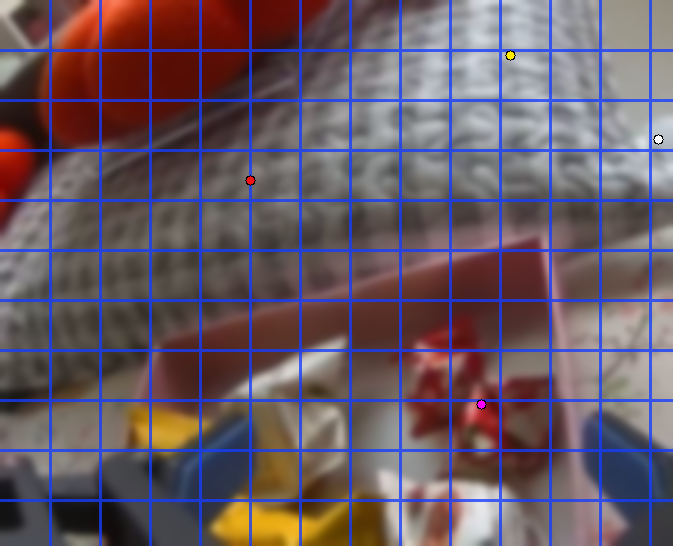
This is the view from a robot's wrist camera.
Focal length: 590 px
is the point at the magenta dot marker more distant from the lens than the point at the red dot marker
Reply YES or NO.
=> NO
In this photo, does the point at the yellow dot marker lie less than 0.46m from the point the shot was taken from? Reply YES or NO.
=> YES
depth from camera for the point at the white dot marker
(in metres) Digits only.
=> 0.757
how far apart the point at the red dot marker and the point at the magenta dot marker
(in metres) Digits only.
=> 0.219
